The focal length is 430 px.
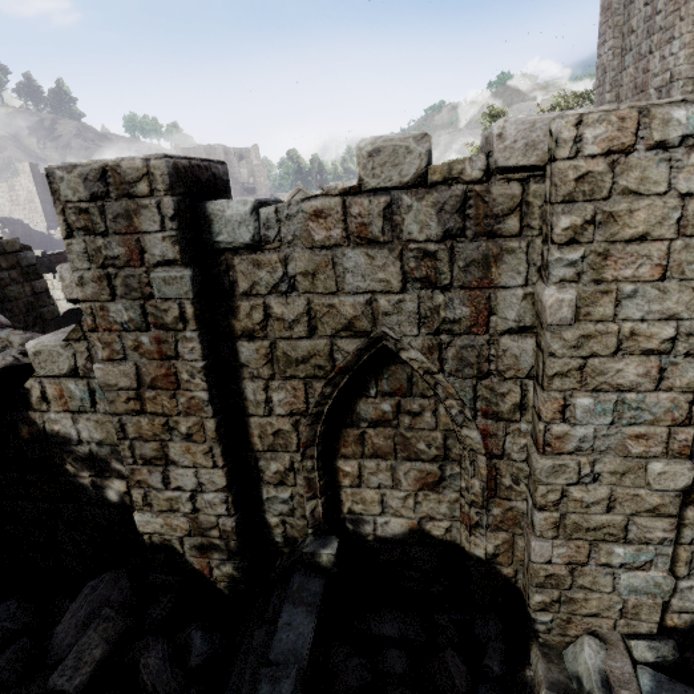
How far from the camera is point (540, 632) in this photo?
4915 mm

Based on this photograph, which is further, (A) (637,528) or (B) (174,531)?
(B) (174,531)

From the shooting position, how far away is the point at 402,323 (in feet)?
14.1

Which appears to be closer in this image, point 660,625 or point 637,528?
point 637,528

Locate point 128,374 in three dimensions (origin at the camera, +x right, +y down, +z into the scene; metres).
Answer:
(-2.38, 0.28, 4.65)

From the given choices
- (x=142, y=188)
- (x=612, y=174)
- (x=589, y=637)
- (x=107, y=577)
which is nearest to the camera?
(x=612, y=174)

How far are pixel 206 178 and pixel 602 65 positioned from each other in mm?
17006

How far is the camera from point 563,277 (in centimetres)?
356

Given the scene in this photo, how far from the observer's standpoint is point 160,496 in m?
5.22

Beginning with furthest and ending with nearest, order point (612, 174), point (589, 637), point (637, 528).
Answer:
point (589, 637)
point (637, 528)
point (612, 174)

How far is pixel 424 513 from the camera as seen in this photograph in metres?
5.39

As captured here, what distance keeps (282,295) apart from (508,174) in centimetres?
243

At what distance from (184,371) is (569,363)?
3.79 metres

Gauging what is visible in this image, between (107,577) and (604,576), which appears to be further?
(107,577)

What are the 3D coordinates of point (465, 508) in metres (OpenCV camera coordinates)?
(1.39, 1.87, 5.06)

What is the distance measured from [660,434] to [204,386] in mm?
4425

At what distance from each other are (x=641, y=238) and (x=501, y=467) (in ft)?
8.61

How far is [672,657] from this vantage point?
4.41 metres

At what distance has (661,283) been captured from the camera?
136 inches

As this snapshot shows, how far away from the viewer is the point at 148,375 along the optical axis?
464cm

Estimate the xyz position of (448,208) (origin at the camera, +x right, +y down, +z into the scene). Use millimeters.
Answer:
(933, -1284, 3840)

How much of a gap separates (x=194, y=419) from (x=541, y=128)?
4403 millimetres

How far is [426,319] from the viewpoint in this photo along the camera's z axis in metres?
4.25
